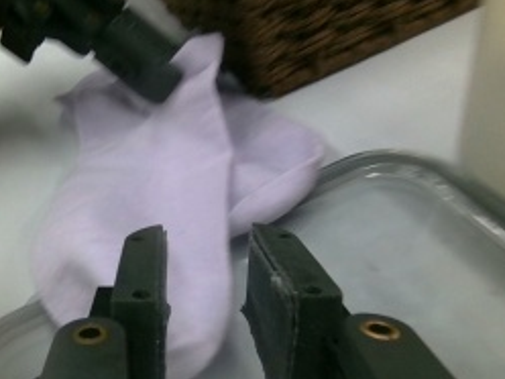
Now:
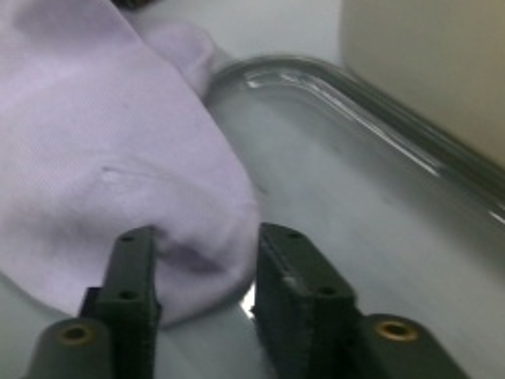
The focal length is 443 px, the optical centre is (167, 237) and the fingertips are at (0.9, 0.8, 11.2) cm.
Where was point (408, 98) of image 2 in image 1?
out of view
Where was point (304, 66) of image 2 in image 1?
[421, 163]
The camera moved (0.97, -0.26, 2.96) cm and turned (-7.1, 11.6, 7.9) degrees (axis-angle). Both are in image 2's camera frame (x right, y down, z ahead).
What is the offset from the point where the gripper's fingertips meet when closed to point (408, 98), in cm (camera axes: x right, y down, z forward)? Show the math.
In image 1: out of view, so can't triangulate
Depth by eye ≈ 12.9 cm
Right of the camera = (x - centre x) × depth / focal length = (408 - 167) × 12.9 / 443 = 7.0 cm
Down from the camera = (y - centre y) × depth / focal length = (98 - 237) × 12.9 / 443 = -4.0 cm
From the fingertips = (right, down, depth) - fingertips = (7.0, -4.0, 12.9) - (0.9, 0.8, 11.2) = (6.1, -4.8, 1.7) cm
Between the fingers? no
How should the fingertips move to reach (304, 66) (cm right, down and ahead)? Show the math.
In image 1: (421, 163)
Lens distortion: small
With the camera's turn undone = (421, 163) rotated by (7.1, -11.6, -7.9) degrees = (304, 87)
Parallax in y = 87 - 66 = 21 px
Pixels from centre = 87 - 237 = -150 px
Depth = (focal length × move down - pixels from centre × move ahead) / parallax = (443 × (-0.26) - (-150) × 2.96) / 21 = (-115.18 - (-444)) / 21 = 328.82 / 21 = 15.7 cm
Right of the camera = (x - centre x) × depth / focal length = (304 - 167) × 15.7 / 443 = 4.9 cm
Down from the camera = (y - centre y) × depth / focal length = (66 - 237) × 15.7 / 443 = -6.1 cm
From the fingertips = (right, down, depth) - fingertips = (4.9, -6.1, 15.7) - (0.9, 0.8, 11.2) = (4.0, -6.9, 4.5) cm
Between the fingers? no
